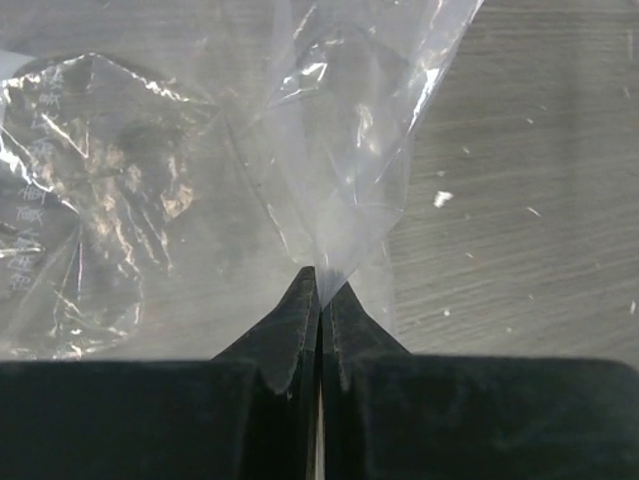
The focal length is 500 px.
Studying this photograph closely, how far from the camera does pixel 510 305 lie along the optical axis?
0.934 ft

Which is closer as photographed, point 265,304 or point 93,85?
point 93,85

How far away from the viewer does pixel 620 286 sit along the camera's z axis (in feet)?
1.06

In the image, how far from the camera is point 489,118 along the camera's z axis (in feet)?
0.82

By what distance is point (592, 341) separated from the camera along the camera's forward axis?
0.32 meters

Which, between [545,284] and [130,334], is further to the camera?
[545,284]

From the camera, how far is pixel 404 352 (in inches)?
3.47

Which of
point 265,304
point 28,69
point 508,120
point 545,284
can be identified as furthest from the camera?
point 545,284

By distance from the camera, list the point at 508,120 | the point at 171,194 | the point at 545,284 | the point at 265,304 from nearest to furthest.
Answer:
the point at 171,194 → the point at 265,304 → the point at 508,120 → the point at 545,284

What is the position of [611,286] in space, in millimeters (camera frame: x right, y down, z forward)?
(190, 30, 318)

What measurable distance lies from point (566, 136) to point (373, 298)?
14.5 cm

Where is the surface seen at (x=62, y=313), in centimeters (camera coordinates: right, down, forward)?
(-9.8, 2.8, 19.0)

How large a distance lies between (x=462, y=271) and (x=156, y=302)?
0.16 meters

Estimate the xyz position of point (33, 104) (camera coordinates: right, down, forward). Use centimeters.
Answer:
(-10.0, -4.7, 17.2)

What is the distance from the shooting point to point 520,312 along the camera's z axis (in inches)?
11.39

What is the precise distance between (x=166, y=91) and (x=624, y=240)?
0.949 feet

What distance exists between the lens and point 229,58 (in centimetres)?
19.5

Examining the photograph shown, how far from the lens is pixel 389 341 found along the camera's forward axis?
93 mm

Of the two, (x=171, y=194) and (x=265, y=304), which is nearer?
(x=171, y=194)

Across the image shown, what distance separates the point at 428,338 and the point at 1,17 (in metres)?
0.23

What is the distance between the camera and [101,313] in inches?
7.72

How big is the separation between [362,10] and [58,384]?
0.706ft

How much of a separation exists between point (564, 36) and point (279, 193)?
0.18 m
